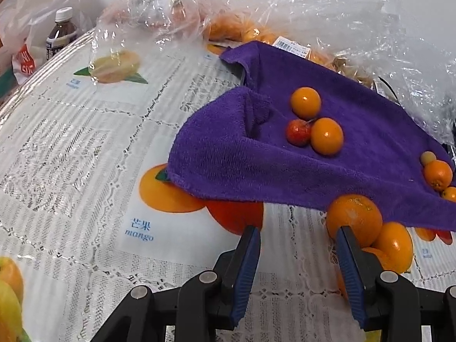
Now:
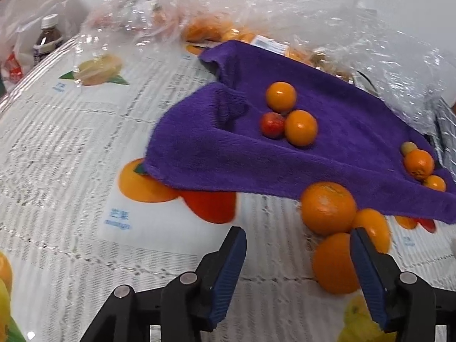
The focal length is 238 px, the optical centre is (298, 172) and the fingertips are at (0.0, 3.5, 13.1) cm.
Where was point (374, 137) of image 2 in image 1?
[394, 146]
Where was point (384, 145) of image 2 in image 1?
[404, 154]
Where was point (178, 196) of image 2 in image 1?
[203, 206]
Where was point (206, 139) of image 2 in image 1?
[233, 148]
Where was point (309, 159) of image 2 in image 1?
[338, 170]
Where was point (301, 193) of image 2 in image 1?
[328, 205]
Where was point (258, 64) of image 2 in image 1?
[281, 67]
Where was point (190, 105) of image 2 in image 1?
[216, 110]
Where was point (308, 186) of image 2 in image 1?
[336, 198]
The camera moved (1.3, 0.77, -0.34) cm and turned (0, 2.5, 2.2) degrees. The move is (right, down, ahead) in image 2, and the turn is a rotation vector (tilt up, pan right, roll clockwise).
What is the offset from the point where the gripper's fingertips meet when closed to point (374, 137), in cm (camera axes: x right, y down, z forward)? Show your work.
Match in image 1: (394, 146)
Lens distortion: small
Without the rotation = (394, 146) rotated by (0, -2.5, -2.2) degrees = (381, 143)
Disparity in x = 381 - 374 = 7 px, too small to triangulate
Depth by eye ~ 32.0 cm
Right of the camera ~ 10.6 cm
Down from the camera ~ -4.9 cm
From the fingertips = (right, down, depth) - fingertips = (10.6, -4.9, 32.0) - (0.0, 3.5, 13.1) = (10.6, -8.4, 18.9) cm
Between the fingers? no
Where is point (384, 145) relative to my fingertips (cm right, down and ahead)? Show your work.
Match in image 1: (404, 154)
Lens distortion: small
Without the rotation = (404, 154) rotated by (0, -2.5, -2.2) degrees = (391, 151)
Disparity in x = 391 - 384 = 7 px, too small to triangulate
Depth by eye ~ 31.5 cm
Right of the camera ~ 12.0 cm
Down from the camera ~ -3.7 cm
From the fingertips = (right, down, depth) - fingertips = (12.0, -3.7, 31.5) - (0.0, 3.5, 13.1) = (12.0, -7.2, 18.4) cm
Between the fingers? no
